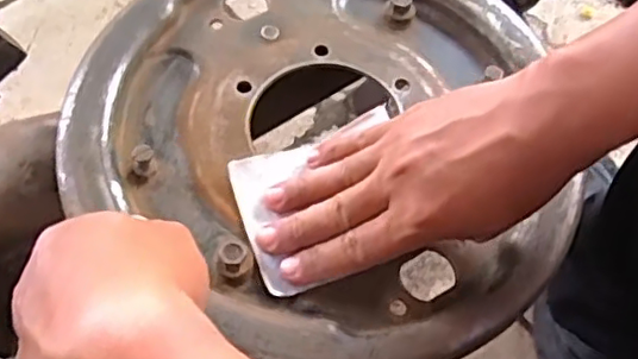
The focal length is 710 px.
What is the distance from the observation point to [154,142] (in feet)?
1.375

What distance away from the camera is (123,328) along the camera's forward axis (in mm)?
224

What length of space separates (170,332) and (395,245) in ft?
0.494

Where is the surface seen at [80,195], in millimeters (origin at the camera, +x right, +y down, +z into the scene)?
(-128, 8, 383)

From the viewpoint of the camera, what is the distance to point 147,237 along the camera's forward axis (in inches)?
10.54

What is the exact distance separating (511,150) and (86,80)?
0.813ft

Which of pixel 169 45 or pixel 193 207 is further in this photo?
pixel 169 45

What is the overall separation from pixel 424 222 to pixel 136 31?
0.223 metres

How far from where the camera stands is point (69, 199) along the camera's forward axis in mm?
384

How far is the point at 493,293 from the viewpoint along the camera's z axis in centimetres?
37.0

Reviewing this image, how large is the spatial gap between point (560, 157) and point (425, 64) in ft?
0.485

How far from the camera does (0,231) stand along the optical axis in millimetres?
427

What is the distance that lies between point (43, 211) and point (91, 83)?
3.38 inches

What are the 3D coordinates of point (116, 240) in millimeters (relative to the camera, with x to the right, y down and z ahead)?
(-74, 22, 260)

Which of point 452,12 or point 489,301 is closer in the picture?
point 489,301

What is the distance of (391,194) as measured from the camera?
0.348 metres

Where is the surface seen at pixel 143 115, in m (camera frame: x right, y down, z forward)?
(-0.105, -0.039, 0.428)

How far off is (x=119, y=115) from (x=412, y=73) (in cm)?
18.2

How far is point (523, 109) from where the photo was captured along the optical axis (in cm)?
33.0

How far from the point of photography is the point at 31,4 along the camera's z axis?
909 millimetres
